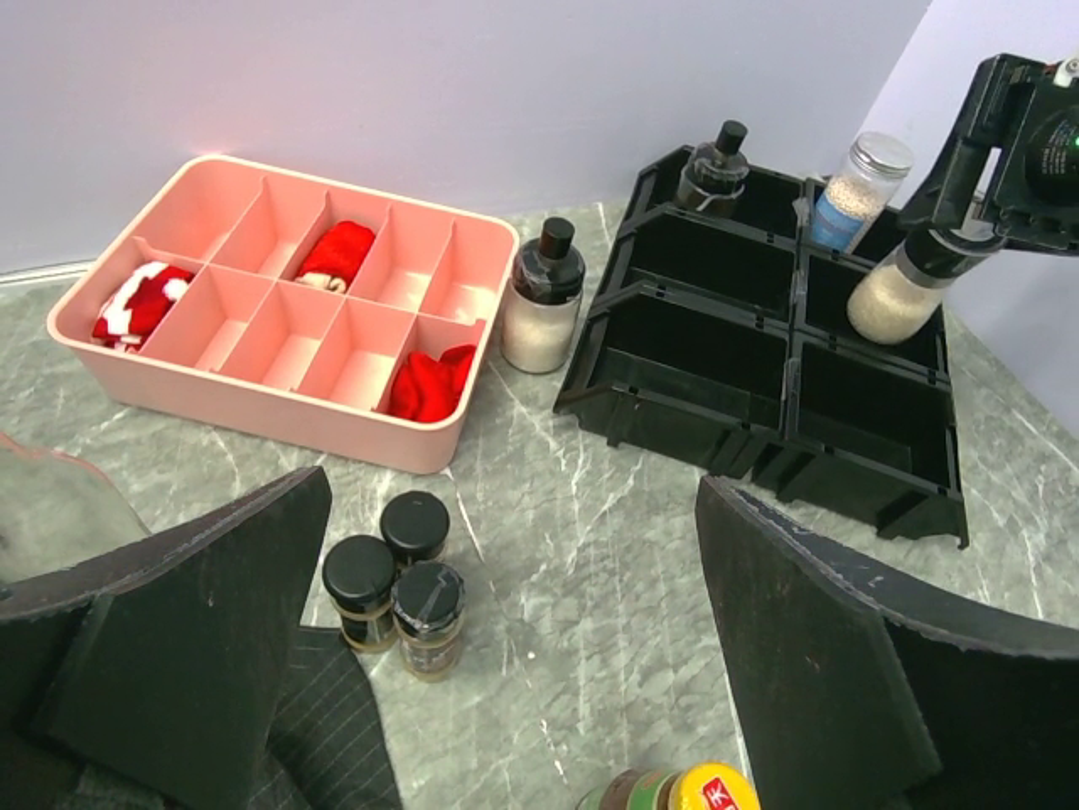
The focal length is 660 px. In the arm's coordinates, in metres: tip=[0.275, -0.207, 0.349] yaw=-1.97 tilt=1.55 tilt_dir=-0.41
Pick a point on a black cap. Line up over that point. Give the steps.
Black cap: pixel (358, 569)
Where the gripper would land: (444, 766)
Error right in the picture ≈ -0.060 m
Error up in the picture ≈ 0.079 m
Picture right, in the arm's axes = (cos(yaw), sin(yaw)) = (cos(-1.97), sin(-1.97)) = (-0.389, -0.921)
Picture up, in the arm's axes = (-sin(yaw), cos(yaw)) = (0.921, -0.389)
Move = error right * picture right + error up * picture up = -0.060 * (-0.389, -0.921) + 0.079 * (0.921, -0.389) = (0.096, 0.025) m
Goal = tip + move = (0.275, -0.207) + (0.096, 0.025) = (0.371, -0.182) m
Length of the move = sqrt(0.096^2 + 0.025^2) = 0.099 m
Lined up before the move (within 0.02 m)? 0.099 >= 0.02, so no
